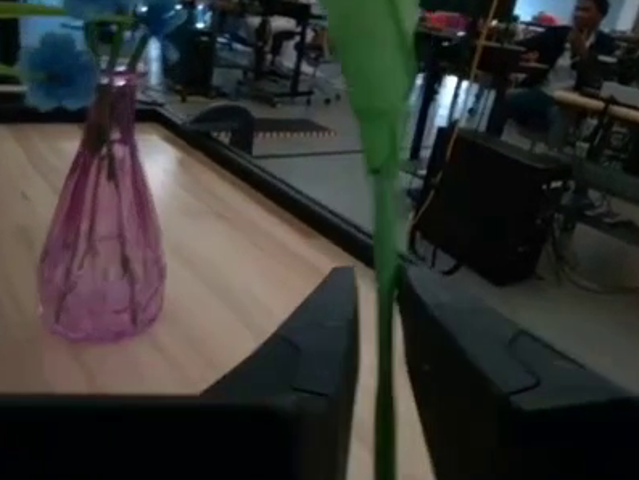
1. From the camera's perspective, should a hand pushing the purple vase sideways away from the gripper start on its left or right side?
Right
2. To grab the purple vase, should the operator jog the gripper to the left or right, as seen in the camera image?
Left
